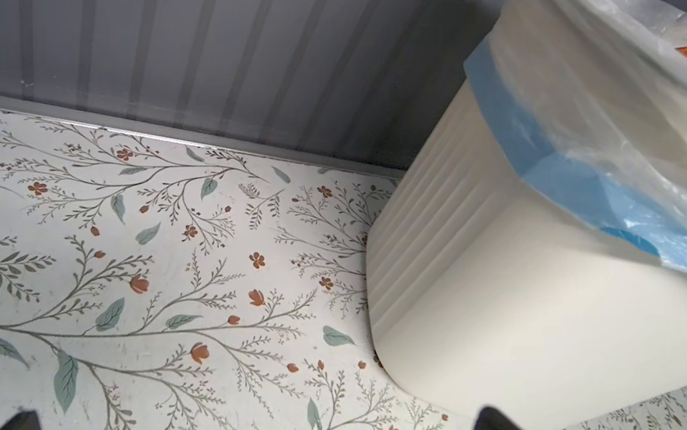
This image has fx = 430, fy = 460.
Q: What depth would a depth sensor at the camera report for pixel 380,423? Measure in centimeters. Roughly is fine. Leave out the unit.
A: 38
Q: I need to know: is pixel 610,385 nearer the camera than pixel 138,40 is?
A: Yes.
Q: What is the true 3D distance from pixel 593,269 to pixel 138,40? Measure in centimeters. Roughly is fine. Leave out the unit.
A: 42
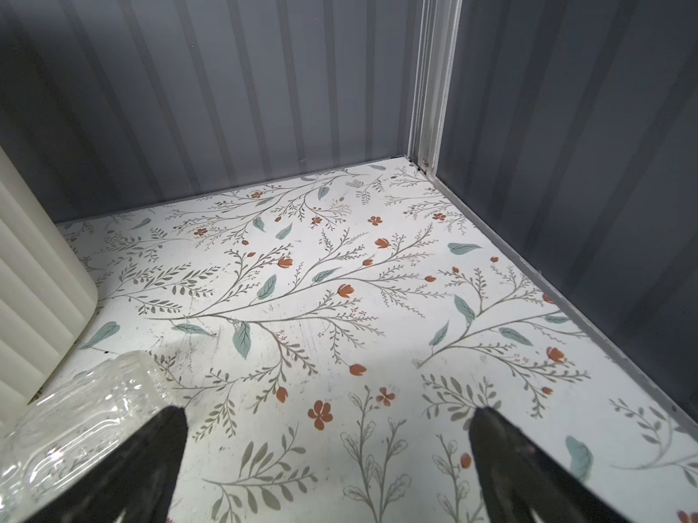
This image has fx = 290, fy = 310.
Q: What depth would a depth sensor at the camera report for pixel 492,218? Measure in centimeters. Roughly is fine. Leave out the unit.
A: 39
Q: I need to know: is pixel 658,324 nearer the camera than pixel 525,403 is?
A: No.
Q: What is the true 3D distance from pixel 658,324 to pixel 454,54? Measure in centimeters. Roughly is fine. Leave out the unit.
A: 35
